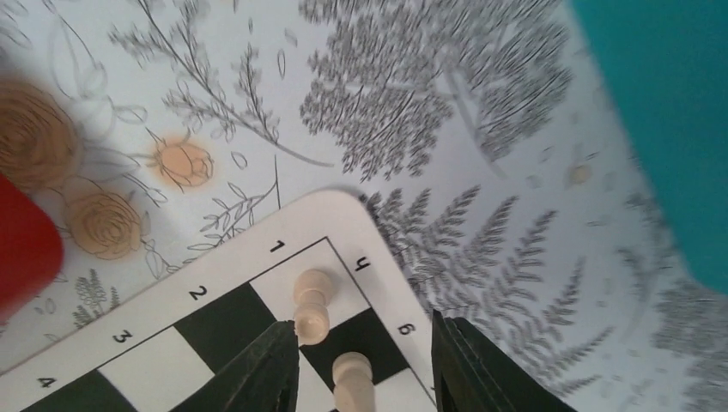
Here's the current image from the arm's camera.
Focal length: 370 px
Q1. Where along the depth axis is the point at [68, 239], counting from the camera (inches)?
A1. 5.5

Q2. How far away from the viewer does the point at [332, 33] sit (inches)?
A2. 5.2

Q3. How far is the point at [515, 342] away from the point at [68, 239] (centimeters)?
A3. 19.6

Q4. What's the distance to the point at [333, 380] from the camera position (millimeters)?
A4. 162

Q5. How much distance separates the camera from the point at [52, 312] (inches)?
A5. 5.7

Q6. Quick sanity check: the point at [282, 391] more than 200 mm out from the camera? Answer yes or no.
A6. No.

